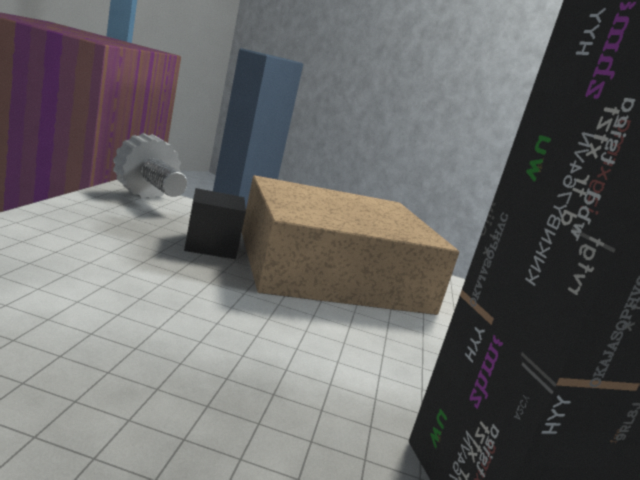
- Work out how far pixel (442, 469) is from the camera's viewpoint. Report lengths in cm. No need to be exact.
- Looks like 19 centimetres.
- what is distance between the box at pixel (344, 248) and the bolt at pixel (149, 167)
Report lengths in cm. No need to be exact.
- Roughly 18 centimetres in a straight line.
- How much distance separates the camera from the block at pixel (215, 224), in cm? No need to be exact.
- Roughly 34 centimetres.
